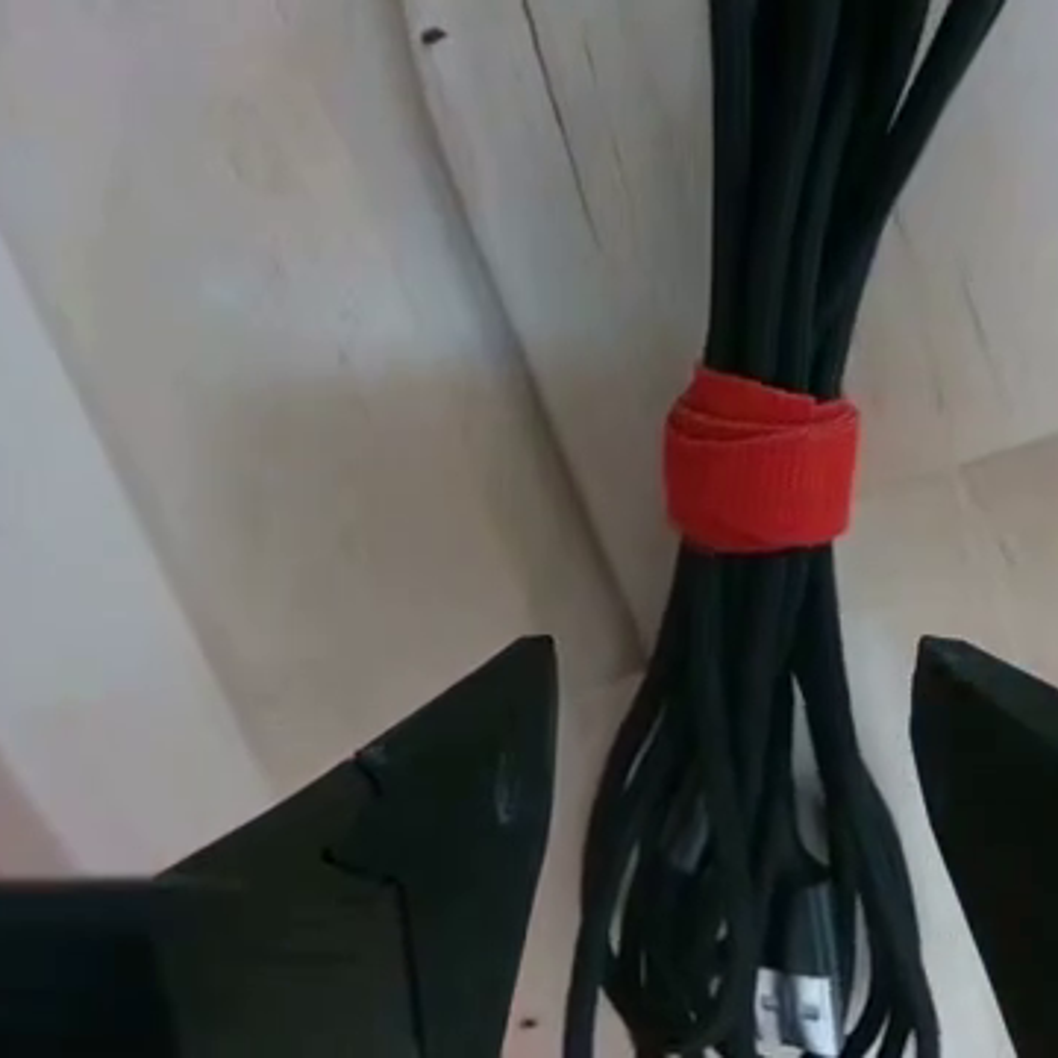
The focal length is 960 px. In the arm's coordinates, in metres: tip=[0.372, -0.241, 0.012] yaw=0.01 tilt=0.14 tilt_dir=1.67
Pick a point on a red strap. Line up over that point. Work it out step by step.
Red strap: at (762, 442)
Where the gripper would land: (754, 680)
Gap right in the picture ≈ 0.000 m
Gap up in the picture ≈ 0.029 m
Picture right, in the arm's axes = (cos(yaw), sin(yaw)) = (cos(0.01), sin(0.01)) = (1.000, 0.010)
Picture up, in the arm's axes = (-sin(yaw), cos(yaw)) = (-0.010, 1.000)
Move = gap right × picture right + gap up × picture up = 0.000 × (1.000, 0.010) + 0.029 × (-0.010, 1.000) = (0.000, 0.029) m
Goal = tip + move = (0.372, -0.241) + (0.000, 0.029) = (0.372, -0.212) m
Length of the move = √(0.000² + 0.029²) = 0.029 m
Lined up to begin with (within 0.02 m)? 0.029 ≥ 0.02, so no
